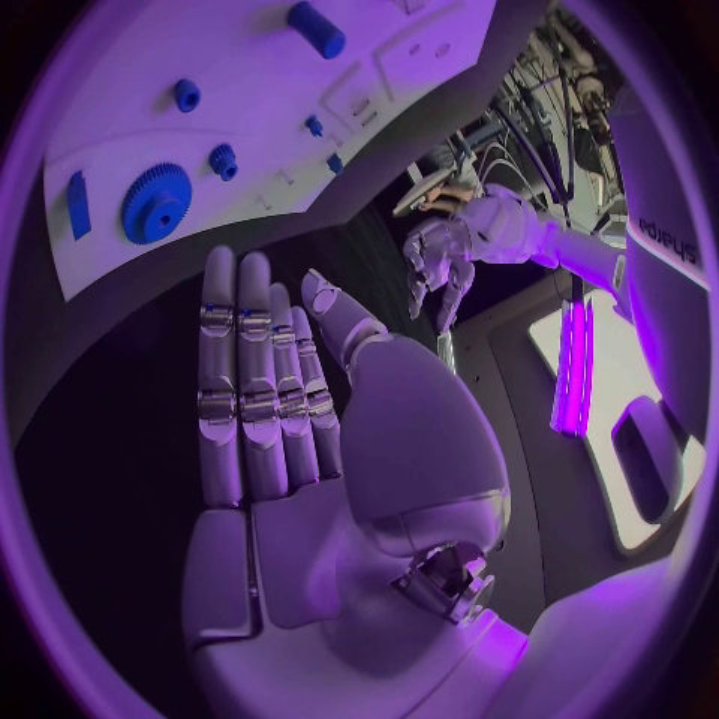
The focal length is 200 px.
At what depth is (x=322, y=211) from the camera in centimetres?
45.2

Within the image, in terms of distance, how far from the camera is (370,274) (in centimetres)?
144.3

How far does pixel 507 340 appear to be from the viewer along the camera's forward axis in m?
2.026

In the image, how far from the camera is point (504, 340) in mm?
2068

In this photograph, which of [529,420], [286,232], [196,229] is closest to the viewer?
[196,229]

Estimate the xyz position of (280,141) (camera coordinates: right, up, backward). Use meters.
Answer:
(-0.075, 0.180, -0.153)

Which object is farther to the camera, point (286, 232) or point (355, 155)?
point (286, 232)

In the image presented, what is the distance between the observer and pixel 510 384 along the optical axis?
5.396 feet

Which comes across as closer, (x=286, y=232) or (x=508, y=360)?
(x=286, y=232)

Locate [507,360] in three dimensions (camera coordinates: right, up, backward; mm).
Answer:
(1694, -5, -1850)

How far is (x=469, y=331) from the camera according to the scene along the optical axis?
268.4 centimetres

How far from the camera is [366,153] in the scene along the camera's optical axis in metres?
0.304

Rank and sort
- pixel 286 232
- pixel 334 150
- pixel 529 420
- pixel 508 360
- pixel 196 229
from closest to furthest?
pixel 196 229 < pixel 334 150 < pixel 286 232 < pixel 529 420 < pixel 508 360

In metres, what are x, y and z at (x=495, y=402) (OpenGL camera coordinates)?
(1.365, -0.330, -1.651)

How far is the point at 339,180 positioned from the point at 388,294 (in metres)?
1.392

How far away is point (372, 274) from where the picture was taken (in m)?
1.472

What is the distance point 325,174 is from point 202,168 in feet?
0.746

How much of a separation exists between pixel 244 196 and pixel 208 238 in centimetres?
6.5

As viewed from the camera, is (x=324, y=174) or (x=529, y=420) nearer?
(x=324, y=174)

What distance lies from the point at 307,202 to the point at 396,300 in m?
1.580

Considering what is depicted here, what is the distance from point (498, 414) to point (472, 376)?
601mm

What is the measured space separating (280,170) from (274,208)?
8.2 cm

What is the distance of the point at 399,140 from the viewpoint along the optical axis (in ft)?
1.048
